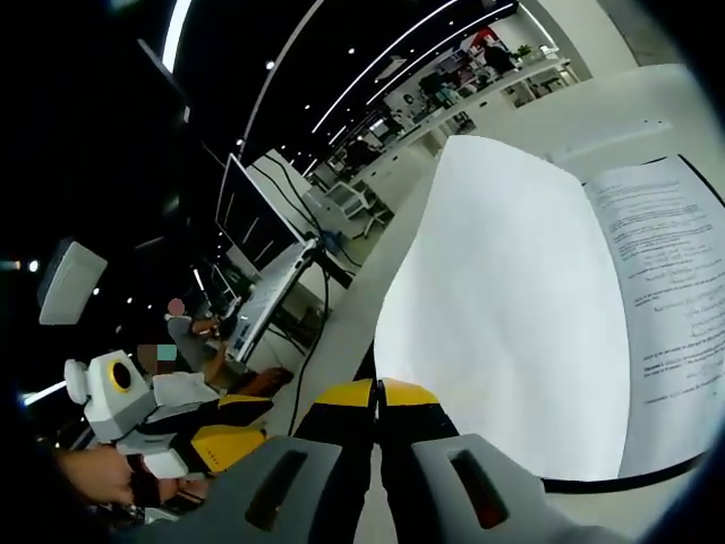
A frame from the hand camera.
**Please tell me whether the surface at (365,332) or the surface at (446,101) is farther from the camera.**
the surface at (446,101)

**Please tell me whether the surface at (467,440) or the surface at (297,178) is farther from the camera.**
the surface at (297,178)

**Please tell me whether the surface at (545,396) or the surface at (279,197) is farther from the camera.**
the surface at (279,197)

